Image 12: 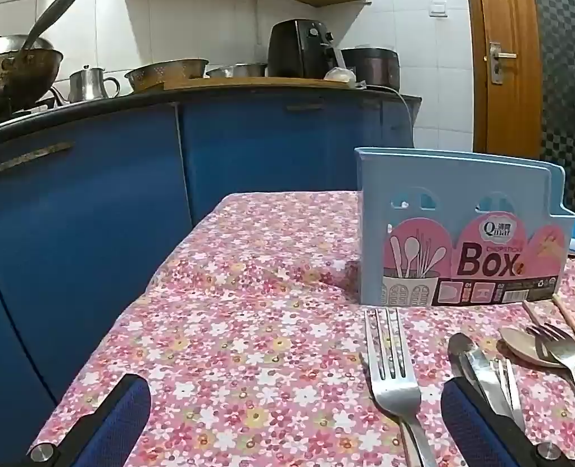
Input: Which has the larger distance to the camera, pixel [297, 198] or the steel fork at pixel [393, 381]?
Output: pixel [297, 198]
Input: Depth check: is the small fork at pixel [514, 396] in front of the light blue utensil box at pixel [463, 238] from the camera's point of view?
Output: yes
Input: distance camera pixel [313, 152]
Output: about 36.4 in
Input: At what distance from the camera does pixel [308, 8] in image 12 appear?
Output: about 59.8 in
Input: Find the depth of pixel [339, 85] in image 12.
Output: about 36.2 in
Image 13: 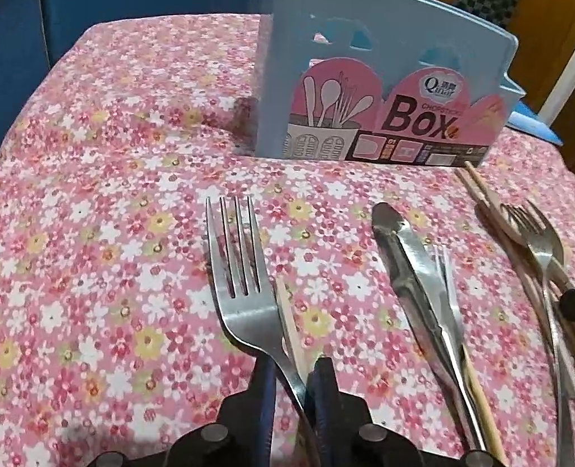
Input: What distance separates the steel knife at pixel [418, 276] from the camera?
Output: about 6.0 in
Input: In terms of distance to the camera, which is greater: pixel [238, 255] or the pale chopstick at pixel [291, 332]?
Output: pixel [238, 255]
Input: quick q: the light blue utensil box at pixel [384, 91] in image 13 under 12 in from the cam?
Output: yes
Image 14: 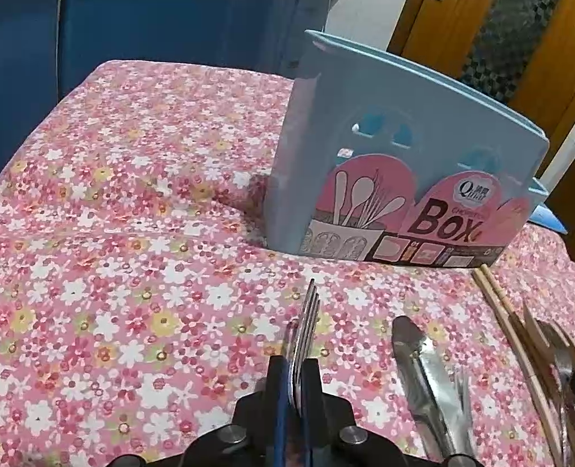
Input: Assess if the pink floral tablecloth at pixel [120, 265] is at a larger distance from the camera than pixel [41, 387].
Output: yes
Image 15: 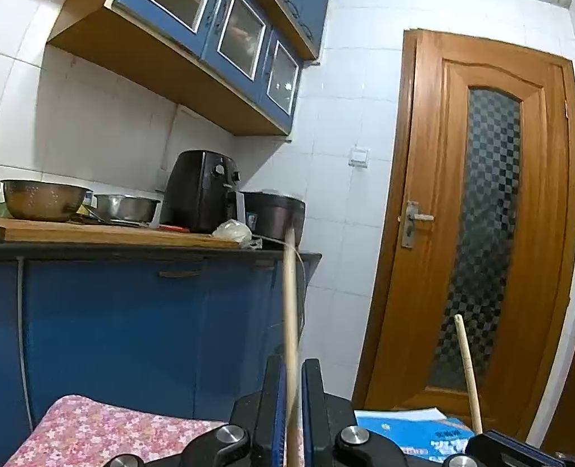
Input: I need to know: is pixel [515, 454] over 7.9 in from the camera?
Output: no
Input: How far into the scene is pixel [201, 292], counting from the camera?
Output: about 31.4 in
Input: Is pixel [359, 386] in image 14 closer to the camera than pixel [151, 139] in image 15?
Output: yes
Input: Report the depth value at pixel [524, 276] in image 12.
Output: about 8.9 in
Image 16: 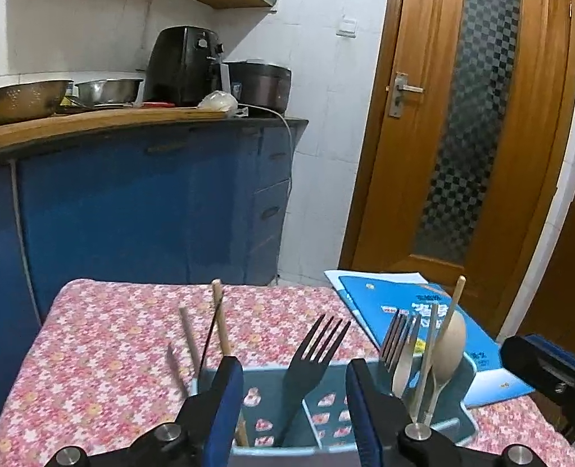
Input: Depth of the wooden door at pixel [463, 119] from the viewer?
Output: about 47.0 in
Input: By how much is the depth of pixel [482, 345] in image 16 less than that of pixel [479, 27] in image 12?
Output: 27.3 in
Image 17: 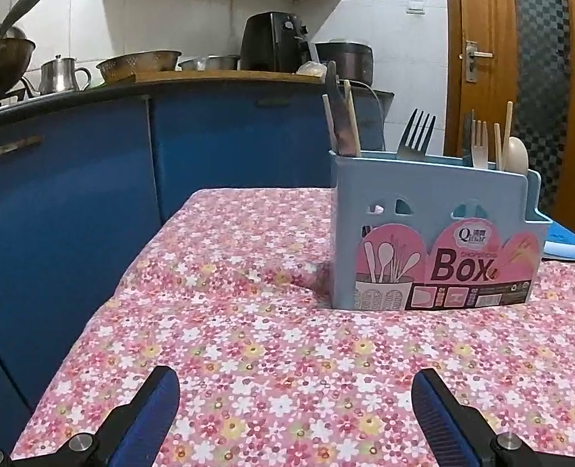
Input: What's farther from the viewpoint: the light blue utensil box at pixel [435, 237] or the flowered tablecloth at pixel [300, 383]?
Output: the light blue utensil box
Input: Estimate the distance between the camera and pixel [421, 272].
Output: about 9.4 in
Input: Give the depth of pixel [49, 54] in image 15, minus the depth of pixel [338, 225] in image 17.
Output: 19.4 in
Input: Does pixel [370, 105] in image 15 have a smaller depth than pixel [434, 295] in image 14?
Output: no
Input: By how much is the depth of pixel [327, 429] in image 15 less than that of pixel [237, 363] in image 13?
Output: 1.9 in
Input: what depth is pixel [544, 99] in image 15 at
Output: about 45.4 in
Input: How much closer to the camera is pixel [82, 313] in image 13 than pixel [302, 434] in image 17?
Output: 0.9 in
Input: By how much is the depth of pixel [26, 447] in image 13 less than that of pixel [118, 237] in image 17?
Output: 18.4 in
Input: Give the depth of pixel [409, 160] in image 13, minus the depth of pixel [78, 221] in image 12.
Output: -9.4 in
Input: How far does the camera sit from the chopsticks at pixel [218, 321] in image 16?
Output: about 6.5 in
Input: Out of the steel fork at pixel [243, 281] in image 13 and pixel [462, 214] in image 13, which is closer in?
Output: the steel fork at pixel [243, 281] in image 13
